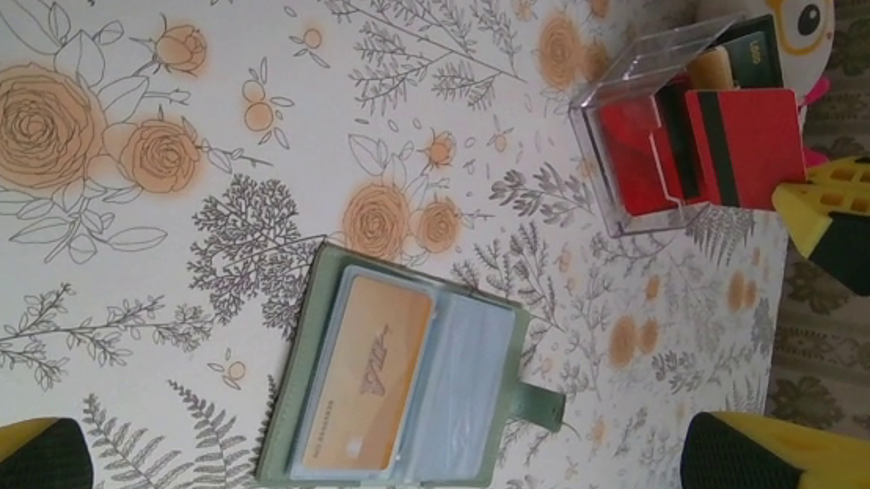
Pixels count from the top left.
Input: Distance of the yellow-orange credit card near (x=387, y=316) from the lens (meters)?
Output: Depth: 0.28 m.
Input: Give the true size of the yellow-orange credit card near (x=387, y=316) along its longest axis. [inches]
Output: That's around 3 in.
